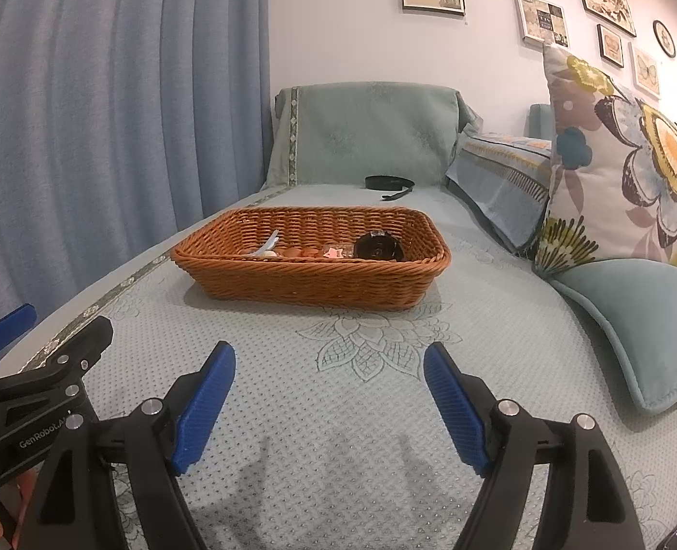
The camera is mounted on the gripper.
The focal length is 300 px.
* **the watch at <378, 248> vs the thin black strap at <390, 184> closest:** The watch
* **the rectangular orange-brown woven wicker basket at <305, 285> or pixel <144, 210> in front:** The rectangular orange-brown woven wicker basket at <305, 285>
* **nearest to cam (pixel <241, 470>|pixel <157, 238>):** Pixel <241, 470>
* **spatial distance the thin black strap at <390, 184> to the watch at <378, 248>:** 75.1 cm
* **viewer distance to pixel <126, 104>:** 49.4 cm
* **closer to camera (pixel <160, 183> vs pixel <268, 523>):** Pixel <268, 523>
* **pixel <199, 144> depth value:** 79.6 cm
